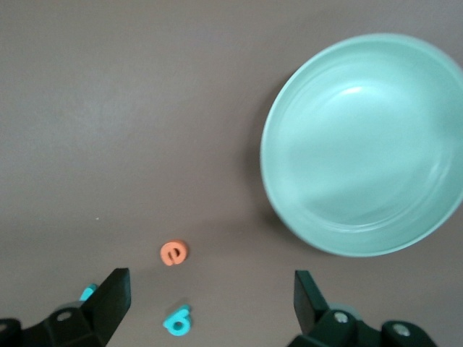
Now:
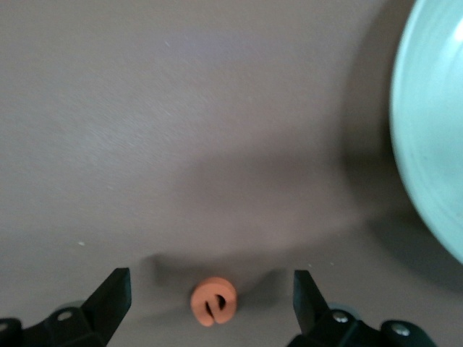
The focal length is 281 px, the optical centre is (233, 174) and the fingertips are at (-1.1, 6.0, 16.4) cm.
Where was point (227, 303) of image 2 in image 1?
[180, 252]
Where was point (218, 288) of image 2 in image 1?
[175, 244]
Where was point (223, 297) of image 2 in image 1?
[179, 249]
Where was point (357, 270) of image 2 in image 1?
[254, 237]
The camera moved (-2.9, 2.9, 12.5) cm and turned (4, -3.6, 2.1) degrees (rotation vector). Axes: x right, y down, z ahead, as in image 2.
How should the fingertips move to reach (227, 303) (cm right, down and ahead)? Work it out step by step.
In image 1: (180, 252)
Lens distortion: small
Corrected for the turn = (180, 252) rotated by (-4, 3.6, -2.1) degrees = (200, 274)
Parallax in y = 274 - 303 = -29 px
Pixels from centre = 274 - 174 = 100 px
Depth = (focal length · move down - pixels from centre · move ahead) / parallax = (281 · 2.9 - 100 · 12.5) / (-29) = (814.9 - 1250) / (-29) = -435.1 / (-29) = 15.0 cm
Right of the camera = (x - centre x) · depth / focal length = (227 - 233) · 15.0 / 281 = -0.3 cm
Down from the camera = (y - centre y) · depth / focal length = (303 - 174) · 15.0 / 281 = 6.9 cm
From the fingertips = (right, down, depth) - fingertips = (-0.3, 6.9, 15.0) - (-1.1, 6.0, 16.4) = (0.8, 0.9, -1.4) cm
If I closed now, would that point be between the fingertips? yes
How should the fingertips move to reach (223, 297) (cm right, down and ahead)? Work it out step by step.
In image 1: (179, 249)
Lens distortion: small
Corrected for the turn = (179, 249) rotated by (-4, 3.6, -2.1) degrees = (199, 271)
Parallax in y = 271 - 297 = -26 px
Pixels from centre = 271 - 174 = 97 px
Depth = (focal length · move down - pixels from centre · move ahead) / parallax = (281 · 2.9 - 97 · 12.5) / (-26) = (814.9 - 1212.5) / (-26) = -397.6 / (-26) = 15.3 cm
Right of the camera = (x - centre x) · depth / focal length = (223 - 233) · 15.3 / 281 = -0.5 cm
Down from the camera = (y - centre y) · depth / focal length = (297 - 174) · 15.3 / 281 = 6.7 cm
From the fingertips = (right, down, depth) - fingertips = (-0.5, 6.7, 15.3) - (-1.1, 6.0, 16.4) = (0.6, 0.7, -1.1) cm
If I closed now, would that point be between the fingertips? yes
